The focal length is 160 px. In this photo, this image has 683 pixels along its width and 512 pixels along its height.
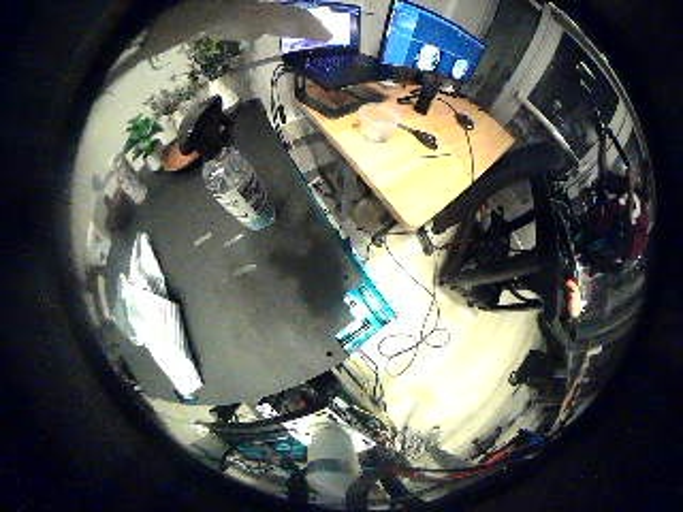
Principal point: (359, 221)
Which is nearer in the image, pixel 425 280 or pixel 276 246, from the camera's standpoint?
pixel 276 246

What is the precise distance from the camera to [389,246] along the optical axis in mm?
1144

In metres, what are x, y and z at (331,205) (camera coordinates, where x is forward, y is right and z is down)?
(1.203, -0.239, -0.078)

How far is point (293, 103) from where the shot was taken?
0.669 m

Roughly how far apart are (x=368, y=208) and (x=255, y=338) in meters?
1.107

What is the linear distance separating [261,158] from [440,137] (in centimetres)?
60.5

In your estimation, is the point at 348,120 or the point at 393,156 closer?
the point at 393,156

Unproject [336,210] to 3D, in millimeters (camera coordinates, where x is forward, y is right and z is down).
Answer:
(1184, -202, -45)

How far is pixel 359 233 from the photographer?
113.2 cm

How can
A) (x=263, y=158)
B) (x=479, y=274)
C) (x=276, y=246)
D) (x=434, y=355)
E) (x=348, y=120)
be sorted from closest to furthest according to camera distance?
1. (x=276, y=246)
2. (x=263, y=158)
3. (x=348, y=120)
4. (x=479, y=274)
5. (x=434, y=355)

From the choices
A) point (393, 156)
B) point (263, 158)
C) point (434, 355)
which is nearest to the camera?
point (263, 158)

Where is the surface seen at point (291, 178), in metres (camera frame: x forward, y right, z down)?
(0.334, -0.160, -0.085)

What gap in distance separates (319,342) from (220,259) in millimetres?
230

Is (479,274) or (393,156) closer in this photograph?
(393,156)

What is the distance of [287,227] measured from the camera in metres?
0.282

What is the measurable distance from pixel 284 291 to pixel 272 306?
0.034m

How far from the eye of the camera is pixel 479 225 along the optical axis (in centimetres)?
108.5

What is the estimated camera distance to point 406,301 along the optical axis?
0.982 m

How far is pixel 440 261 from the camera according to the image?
113.5 cm

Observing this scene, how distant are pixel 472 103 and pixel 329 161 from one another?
130.3 cm

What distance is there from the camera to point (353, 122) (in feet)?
1.589

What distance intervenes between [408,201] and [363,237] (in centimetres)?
78.5

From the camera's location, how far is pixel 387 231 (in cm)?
105.5
